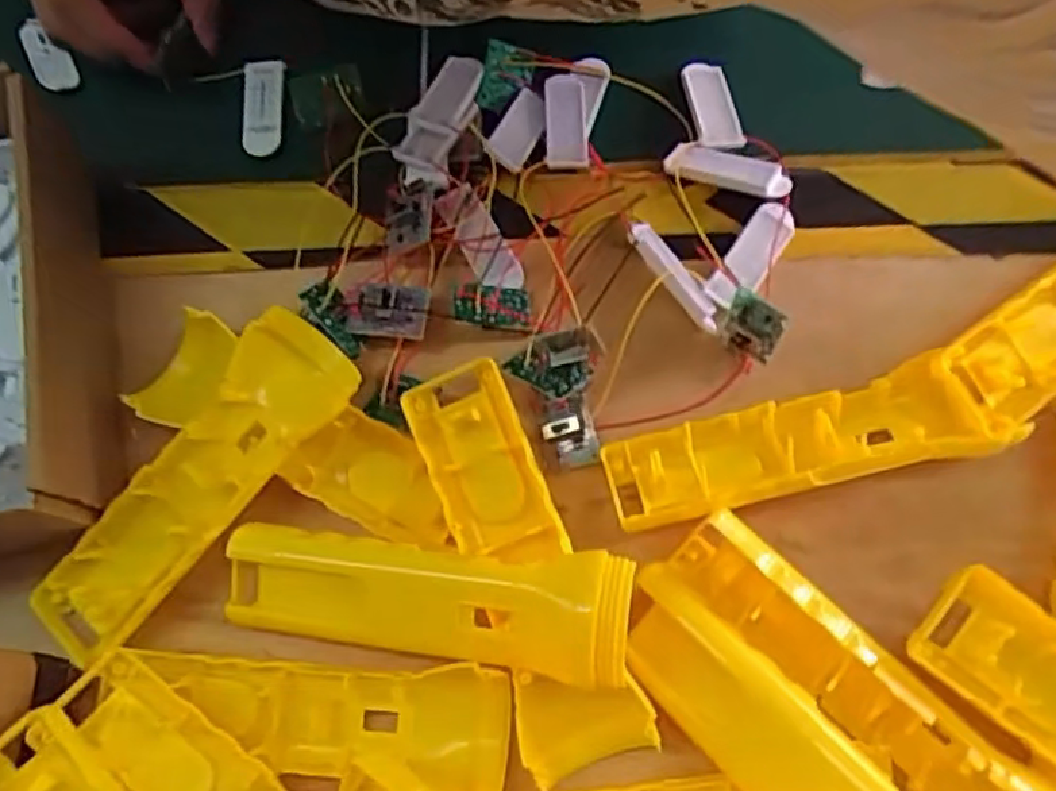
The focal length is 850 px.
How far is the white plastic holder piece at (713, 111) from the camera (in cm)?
42.7
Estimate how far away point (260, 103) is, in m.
0.436
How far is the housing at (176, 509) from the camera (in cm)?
34.2
